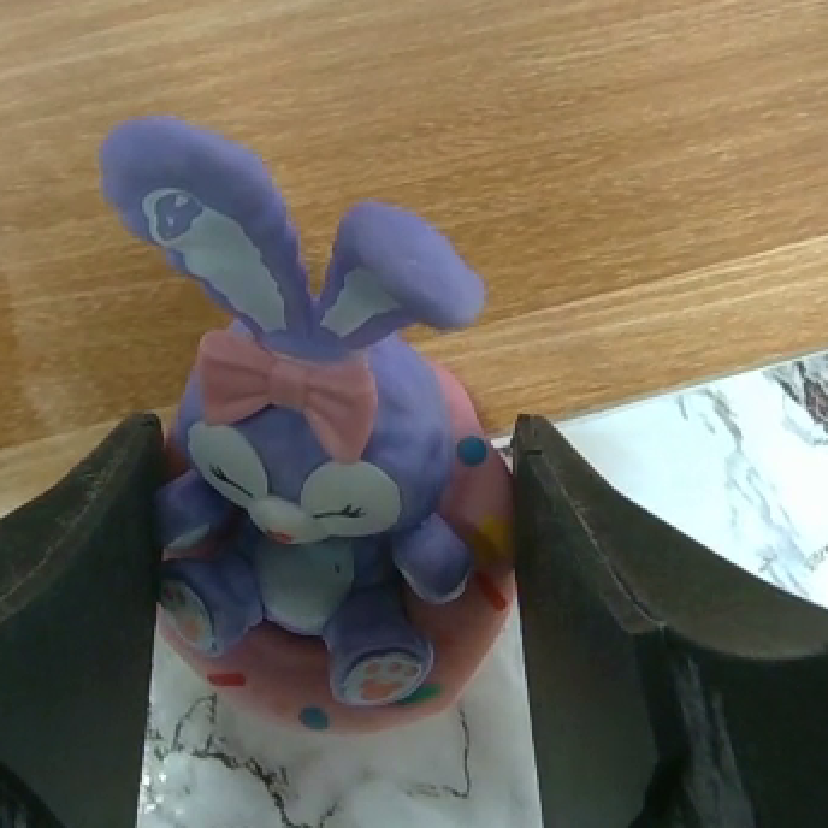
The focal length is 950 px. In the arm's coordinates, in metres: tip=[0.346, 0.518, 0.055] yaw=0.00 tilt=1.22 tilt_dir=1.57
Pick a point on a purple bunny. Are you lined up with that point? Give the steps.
Purple bunny: at (311, 427)
Spot straight below the gripper: (345, 442)
Error right in the picture ≈ -0.002 m
Error up in the picture ≈ -0.006 m
Picture right, in the arm's axes = (cos(yaw), sin(yaw)) = (cos(0.00), sin(0.00)) = (1.000, 0.000)
Picture up, in the arm's axes = (-sin(yaw), cos(yaw)) = (0.000, 1.000)
Move = error right × picture right + error up × picture up = -0.002 × (1.000, 0.000) + (-0.006) × (0.000, 1.000) = (-0.002, -0.006) m
New position = tip + move = (0.346, 0.518) + (-0.002, -0.006) = (0.344, 0.512) m
Distance to move = √((-0.002)² + (-0.006)²) = 0.006 m
Lined up (within 0.02 m)? 0.006 < 0.02, so yes
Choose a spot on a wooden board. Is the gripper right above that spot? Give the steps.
Wooden board: at (627, 6)
Spot straight below the gripper: (345, 442)
Error right in the picture ≈ 0.057 m
Error up in the picture ≈ 0.093 m
Picture right, in the arm's axes = (cos(yaw), sin(yaw)) = (cos(0.00), sin(0.00)) = (1.000, 0.000)
Picture up, in the arm's axes = (-sin(yaw), cos(yaw)) = (0.000, 1.000)
Move = error right × picture right + error up × picture up = 0.057 × (1.000, 0.000) + 0.093 × (0.000, 1.000) = (0.057, 0.093) m
New position = tip + move = (0.346, 0.518) + (0.057, 0.093) = (0.403, 0.611) m
Distance to move = √(0.057² + 0.093²) = 0.109 m
Lined up (within 0.02 m)? 0.109 ≥ 0.02, so no
